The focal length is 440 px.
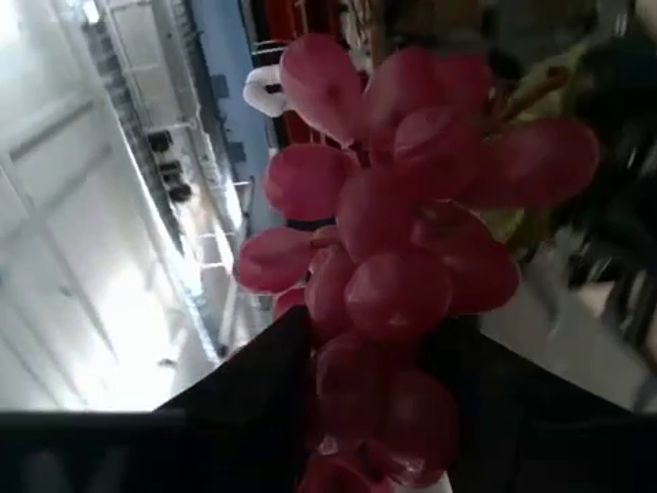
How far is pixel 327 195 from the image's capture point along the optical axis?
0.10 m

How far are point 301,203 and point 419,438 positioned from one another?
57 mm

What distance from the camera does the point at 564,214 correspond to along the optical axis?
0.40m

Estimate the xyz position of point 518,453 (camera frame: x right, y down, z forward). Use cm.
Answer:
(2.7, 2.9, 6.1)

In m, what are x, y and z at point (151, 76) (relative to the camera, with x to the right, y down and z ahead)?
(-1.710, -1.644, 4.275)

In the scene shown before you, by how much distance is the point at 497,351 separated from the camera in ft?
0.26

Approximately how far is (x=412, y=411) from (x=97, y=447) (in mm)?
59

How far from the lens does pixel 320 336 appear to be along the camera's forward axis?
0.307 feet

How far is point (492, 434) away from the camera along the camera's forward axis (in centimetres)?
6.9

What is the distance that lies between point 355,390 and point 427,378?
14mm

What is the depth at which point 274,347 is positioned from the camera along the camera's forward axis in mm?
80

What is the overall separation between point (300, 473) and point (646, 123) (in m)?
0.38

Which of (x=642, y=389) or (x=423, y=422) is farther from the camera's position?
(x=642, y=389)

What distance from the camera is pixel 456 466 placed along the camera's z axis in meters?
0.08

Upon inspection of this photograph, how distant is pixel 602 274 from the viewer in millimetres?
427

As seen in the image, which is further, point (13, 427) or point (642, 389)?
point (642, 389)
